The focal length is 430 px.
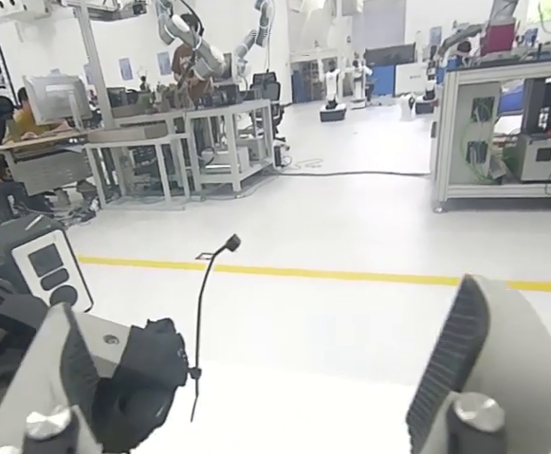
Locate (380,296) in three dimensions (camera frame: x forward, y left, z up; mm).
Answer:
(2086, -514, -359)

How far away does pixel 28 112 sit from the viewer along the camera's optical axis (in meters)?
3.933

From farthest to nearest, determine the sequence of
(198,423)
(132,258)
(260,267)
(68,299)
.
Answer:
1. (132,258)
2. (260,267)
3. (198,423)
4. (68,299)

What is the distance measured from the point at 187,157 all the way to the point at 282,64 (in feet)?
8.688

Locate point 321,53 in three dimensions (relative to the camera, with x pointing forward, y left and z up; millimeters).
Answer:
(6203, -610, 2294)

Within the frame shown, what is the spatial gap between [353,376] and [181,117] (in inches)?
119.24

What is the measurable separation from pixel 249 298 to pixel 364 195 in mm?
1846

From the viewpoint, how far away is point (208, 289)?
2318 millimetres

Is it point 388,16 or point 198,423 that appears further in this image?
point 388,16

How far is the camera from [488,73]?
2881 millimetres

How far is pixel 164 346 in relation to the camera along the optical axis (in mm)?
159

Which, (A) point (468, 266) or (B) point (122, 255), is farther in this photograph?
(B) point (122, 255)

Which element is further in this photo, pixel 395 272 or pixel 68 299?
pixel 395 272

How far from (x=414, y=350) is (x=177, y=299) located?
1.243m

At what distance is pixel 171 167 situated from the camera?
13.570 feet

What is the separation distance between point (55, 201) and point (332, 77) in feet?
13.540

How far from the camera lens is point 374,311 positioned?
194.9 centimetres

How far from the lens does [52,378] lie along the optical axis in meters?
0.086

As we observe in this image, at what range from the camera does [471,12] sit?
5.690 m

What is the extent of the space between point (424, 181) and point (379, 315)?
2285 mm

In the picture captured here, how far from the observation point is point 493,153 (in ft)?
10.112

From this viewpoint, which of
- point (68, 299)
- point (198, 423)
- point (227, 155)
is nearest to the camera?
point (68, 299)

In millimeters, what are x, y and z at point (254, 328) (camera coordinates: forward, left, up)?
(1896, 100, -479)
